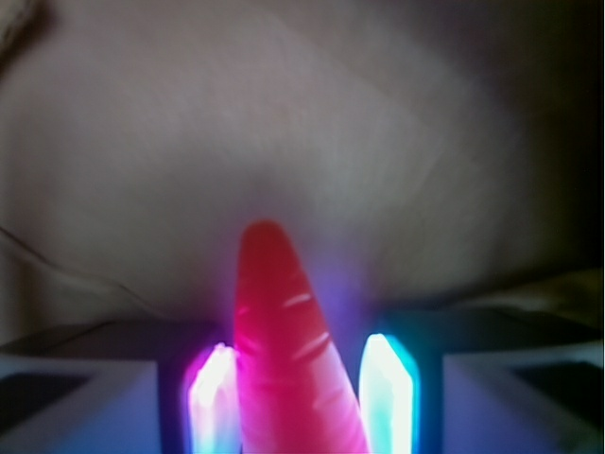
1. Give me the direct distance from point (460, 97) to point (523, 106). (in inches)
0.6 inches
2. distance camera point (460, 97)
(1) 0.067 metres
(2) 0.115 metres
(1)
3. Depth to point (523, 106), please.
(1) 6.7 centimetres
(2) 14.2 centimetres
(1)
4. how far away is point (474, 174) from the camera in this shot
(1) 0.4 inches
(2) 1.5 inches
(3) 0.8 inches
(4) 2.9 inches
(4)
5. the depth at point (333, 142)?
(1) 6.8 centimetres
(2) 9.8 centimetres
(1)
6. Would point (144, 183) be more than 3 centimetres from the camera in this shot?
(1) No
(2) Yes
(2)
